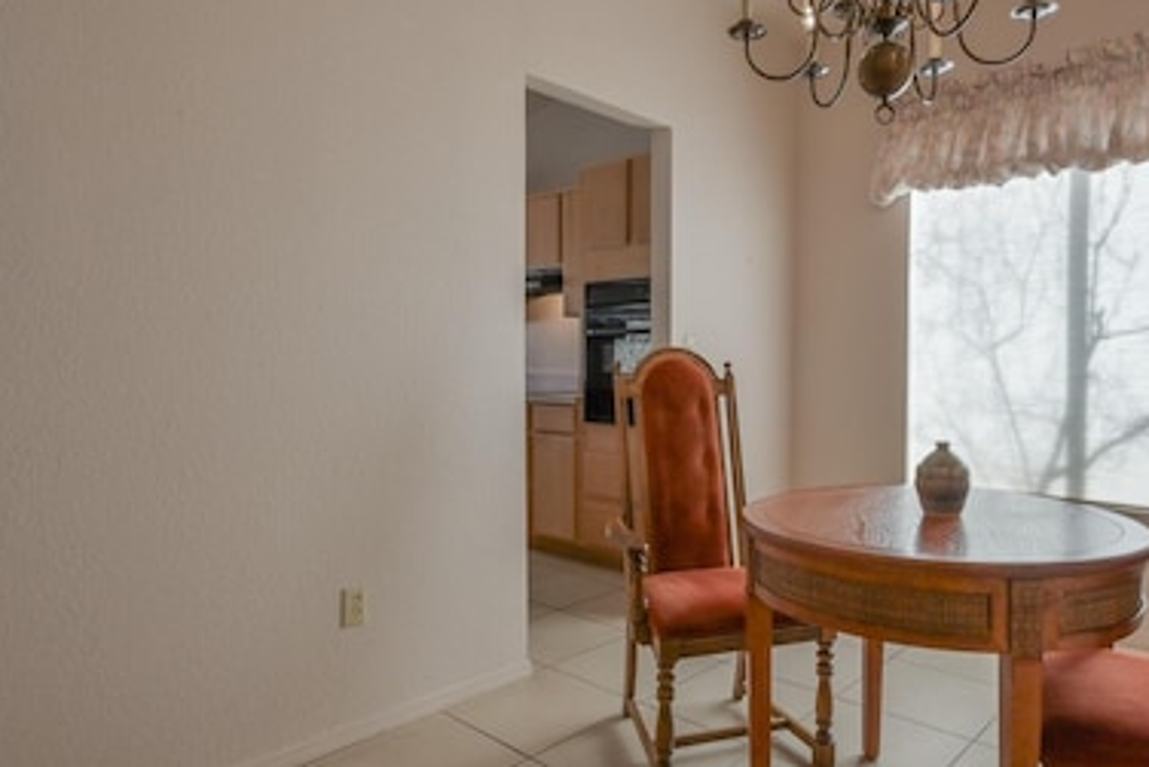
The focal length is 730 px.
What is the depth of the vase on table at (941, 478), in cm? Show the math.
Edges: (940, 440), (940, 516)
True size: about 17.7 cm
Size in pixels = 516 - 440 = 76 px
Distance = focal length * true size / size in pixels = 730 * 17.7 / 76 = 170.0 cm
